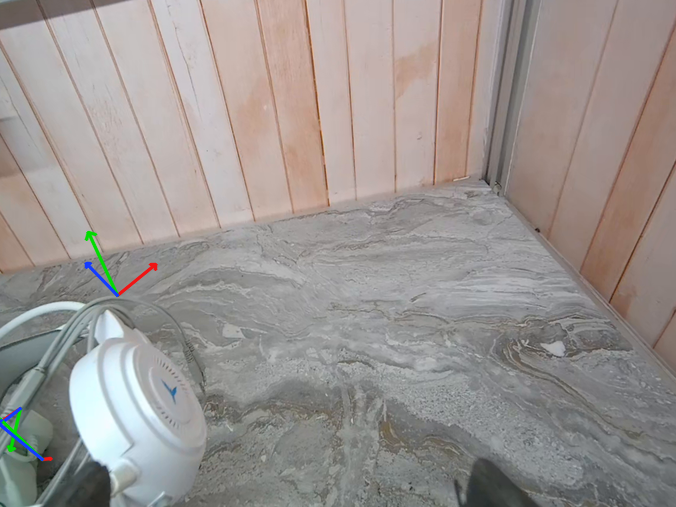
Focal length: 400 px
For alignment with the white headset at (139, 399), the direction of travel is left.
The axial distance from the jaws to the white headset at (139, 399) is 0.098 m.
